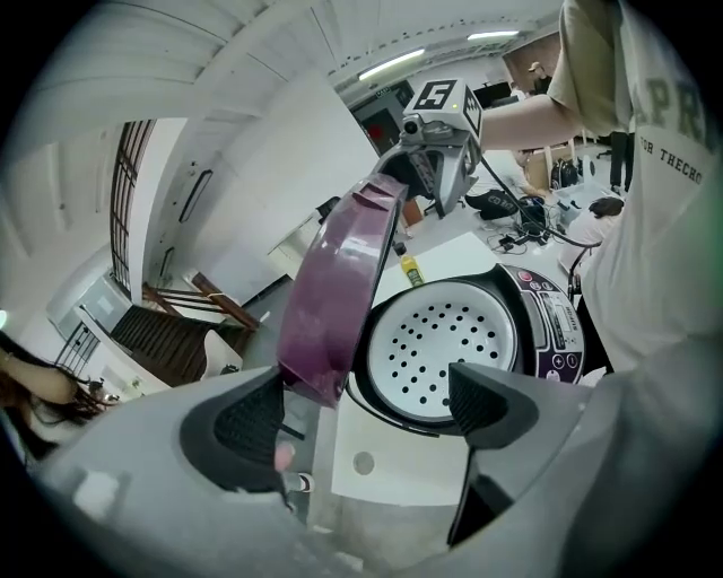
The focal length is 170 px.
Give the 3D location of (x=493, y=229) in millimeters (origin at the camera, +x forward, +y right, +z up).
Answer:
(1576, 1423, 600)

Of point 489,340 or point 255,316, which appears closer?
point 489,340

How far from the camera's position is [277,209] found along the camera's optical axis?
2.57 metres

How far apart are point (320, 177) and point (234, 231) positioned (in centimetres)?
201.8

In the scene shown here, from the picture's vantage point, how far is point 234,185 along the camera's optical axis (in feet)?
7.32

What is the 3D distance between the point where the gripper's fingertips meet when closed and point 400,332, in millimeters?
240

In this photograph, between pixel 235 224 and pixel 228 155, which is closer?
pixel 228 155

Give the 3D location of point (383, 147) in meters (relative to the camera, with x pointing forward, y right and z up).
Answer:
(4.791, 0.642, 4.586)

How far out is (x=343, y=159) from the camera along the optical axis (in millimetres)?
2117

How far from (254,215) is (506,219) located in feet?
12.32

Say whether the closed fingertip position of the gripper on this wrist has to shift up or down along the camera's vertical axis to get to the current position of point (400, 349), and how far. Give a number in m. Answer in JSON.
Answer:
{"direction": "down", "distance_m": 0.072}

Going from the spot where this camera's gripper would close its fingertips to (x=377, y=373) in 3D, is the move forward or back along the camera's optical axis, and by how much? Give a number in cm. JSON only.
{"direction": "forward", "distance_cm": 16.0}

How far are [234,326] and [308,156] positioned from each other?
303.3cm

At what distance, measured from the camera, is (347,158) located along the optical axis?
2103 mm

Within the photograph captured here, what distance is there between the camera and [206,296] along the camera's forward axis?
2.06m

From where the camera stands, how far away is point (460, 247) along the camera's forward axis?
0.62m

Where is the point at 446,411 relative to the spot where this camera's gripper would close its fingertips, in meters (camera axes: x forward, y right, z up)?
(0.079, 0.106, -0.123)

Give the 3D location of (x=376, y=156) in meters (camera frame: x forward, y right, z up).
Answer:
(2.087, 0.176, 1.817)

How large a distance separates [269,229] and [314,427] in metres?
3.05

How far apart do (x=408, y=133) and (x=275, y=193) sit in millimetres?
2964

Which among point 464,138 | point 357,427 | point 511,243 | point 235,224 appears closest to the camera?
point 464,138

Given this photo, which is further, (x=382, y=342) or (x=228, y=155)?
(x=228, y=155)

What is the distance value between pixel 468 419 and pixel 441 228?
2.43 m

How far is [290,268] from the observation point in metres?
2.74

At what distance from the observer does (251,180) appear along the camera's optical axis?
221.1 cm

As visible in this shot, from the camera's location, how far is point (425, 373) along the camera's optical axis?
253 mm

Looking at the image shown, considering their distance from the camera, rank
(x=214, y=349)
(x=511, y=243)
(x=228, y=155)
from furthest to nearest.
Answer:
(x=228, y=155)
(x=511, y=243)
(x=214, y=349)
